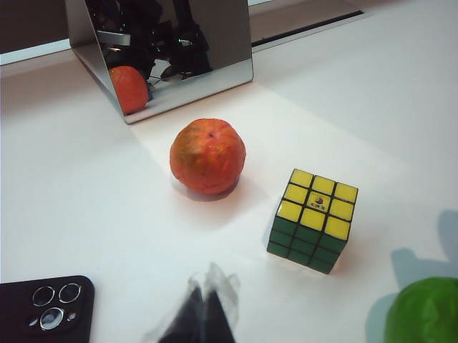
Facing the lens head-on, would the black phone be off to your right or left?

Right

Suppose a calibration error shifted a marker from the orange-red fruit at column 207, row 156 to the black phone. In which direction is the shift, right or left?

Left

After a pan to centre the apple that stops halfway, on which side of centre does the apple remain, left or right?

Right

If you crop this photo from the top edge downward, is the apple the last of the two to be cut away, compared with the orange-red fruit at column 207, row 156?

Yes

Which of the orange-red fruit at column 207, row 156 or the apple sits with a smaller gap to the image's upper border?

The orange-red fruit

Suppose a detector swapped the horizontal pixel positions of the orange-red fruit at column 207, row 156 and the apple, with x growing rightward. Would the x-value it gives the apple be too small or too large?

Too small

